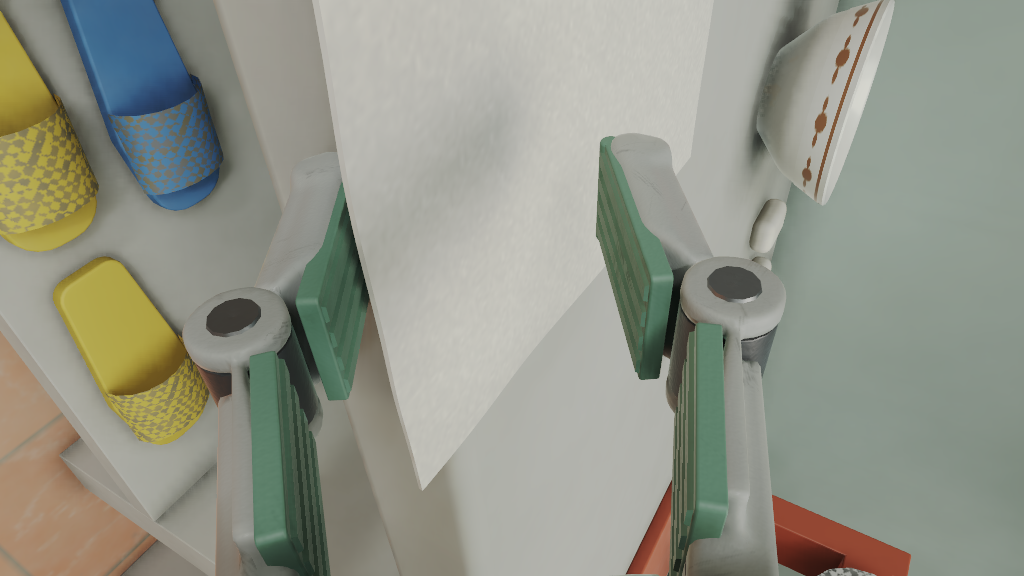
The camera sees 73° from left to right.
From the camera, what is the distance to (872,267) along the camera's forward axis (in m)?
0.71

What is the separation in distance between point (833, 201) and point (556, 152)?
59.0cm

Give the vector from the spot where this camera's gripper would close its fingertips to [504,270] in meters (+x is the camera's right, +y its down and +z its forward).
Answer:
(0.003, 0.006, 0.043)

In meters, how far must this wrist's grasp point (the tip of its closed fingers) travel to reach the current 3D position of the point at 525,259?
0.05

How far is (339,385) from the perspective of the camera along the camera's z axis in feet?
0.39

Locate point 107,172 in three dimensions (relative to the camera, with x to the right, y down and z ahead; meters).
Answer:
(-0.380, -0.108, 0.653)

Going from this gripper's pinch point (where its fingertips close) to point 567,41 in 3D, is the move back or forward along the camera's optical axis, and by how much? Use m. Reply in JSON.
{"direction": "forward", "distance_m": 0.033}

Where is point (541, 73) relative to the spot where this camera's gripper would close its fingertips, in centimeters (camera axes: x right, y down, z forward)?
(1.2, -3.9, 2.7)

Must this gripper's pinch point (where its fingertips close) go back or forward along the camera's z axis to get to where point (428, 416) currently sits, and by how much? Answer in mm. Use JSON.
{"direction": "forward", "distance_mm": 32}

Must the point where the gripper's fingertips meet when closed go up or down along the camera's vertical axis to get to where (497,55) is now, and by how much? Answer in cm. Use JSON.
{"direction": "up", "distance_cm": 3.7}

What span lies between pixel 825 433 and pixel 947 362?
19.2cm

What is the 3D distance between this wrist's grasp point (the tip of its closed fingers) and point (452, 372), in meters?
0.05

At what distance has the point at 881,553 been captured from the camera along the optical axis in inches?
23.89

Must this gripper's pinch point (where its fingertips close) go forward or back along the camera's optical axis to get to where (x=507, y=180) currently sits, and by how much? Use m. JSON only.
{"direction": "forward", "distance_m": 0.029}

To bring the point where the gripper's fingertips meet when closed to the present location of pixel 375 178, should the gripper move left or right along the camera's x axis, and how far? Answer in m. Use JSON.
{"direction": "left", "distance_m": 0.018}

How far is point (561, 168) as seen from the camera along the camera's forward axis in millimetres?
190

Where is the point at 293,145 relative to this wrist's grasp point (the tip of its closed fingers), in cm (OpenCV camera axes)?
(-4.2, -2.0, 1.3)

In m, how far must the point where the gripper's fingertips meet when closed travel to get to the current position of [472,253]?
0.03

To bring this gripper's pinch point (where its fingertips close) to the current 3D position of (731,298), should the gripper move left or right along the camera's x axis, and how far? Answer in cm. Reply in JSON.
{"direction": "right", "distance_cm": 3.6}

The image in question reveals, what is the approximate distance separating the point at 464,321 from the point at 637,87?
104 millimetres
